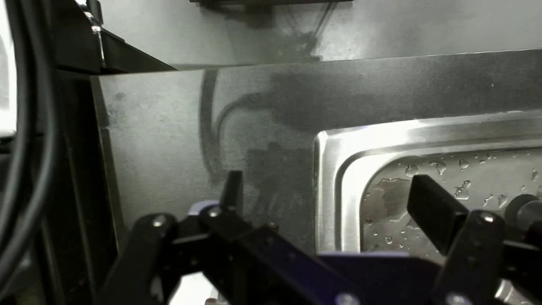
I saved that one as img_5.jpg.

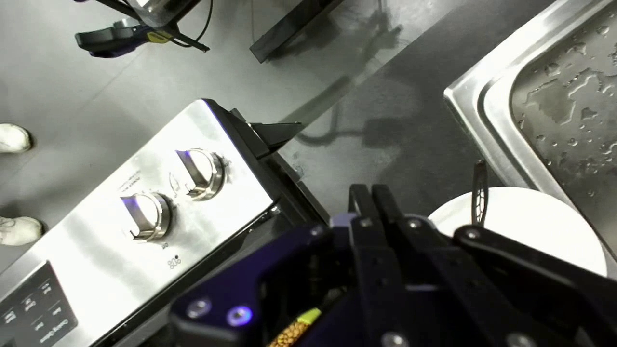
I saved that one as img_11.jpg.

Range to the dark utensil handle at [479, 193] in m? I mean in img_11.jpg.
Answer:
0.306 metres
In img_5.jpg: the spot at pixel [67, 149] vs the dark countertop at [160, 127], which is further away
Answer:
the dark countertop at [160, 127]
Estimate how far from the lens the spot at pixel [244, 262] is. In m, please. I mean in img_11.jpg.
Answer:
0.102 metres
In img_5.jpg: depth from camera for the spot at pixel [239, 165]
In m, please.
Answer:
0.274 metres
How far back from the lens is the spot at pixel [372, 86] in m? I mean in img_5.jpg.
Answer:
0.275 metres
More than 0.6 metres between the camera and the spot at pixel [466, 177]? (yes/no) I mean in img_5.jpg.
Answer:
no
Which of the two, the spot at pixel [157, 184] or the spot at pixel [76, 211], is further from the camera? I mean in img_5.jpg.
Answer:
the spot at pixel [157, 184]
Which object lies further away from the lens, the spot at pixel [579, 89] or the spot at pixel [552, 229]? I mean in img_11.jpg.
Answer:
the spot at pixel [579, 89]
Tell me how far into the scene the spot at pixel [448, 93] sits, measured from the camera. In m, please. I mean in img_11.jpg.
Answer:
0.367 metres
